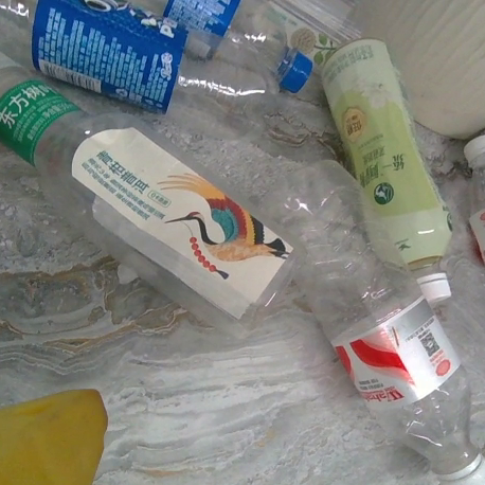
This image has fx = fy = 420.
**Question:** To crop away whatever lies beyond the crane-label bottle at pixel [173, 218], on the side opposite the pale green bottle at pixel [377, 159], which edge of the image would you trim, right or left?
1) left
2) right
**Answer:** 1) left

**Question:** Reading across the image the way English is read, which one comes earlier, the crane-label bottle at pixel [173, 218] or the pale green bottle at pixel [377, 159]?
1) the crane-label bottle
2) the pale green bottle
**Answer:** 1) the crane-label bottle

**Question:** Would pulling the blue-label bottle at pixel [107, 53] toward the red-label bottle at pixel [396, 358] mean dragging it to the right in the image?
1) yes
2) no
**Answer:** 1) yes

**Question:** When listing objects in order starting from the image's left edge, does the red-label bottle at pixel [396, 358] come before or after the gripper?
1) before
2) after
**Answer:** 2) after

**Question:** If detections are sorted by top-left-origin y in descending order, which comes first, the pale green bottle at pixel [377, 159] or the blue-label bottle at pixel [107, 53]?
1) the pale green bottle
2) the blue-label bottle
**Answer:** 1) the pale green bottle

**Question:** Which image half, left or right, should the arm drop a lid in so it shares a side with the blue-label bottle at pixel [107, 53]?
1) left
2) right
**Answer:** 1) left

